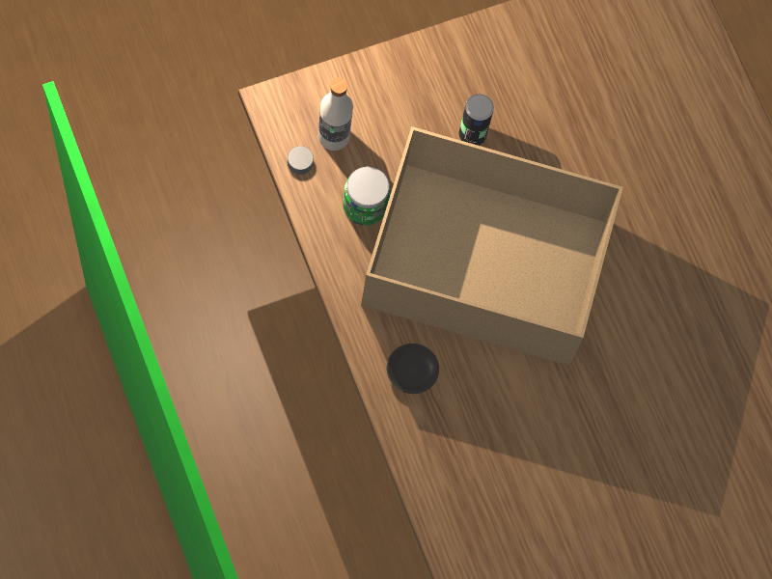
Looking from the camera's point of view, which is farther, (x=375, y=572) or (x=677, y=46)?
(x=375, y=572)

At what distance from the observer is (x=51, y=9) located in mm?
4981

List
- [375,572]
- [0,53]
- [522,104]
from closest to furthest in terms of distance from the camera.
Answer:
[522,104]
[375,572]
[0,53]

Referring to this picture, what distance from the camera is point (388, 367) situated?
3874 mm

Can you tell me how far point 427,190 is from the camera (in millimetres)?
4007

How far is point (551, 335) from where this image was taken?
378.9 centimetres

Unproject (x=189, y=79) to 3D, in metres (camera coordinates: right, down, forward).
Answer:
(-0.457, -0.489, 4.945)

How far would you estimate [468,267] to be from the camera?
155.99 inches

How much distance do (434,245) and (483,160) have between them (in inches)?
7.53

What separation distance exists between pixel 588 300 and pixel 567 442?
0.868ft

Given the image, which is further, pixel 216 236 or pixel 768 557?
pixel 216 236

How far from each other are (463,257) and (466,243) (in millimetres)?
28

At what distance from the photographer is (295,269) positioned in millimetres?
4809

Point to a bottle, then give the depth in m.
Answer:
(336,117), 3.886 m

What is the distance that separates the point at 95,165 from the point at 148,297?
13.51 inches

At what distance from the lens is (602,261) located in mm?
3804

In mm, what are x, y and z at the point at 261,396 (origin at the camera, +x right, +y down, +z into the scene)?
(-275, 236, 4707)

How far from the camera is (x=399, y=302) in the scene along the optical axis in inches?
151.72

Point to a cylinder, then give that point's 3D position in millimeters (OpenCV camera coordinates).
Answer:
[300,160], at (-160, -242, 3987)
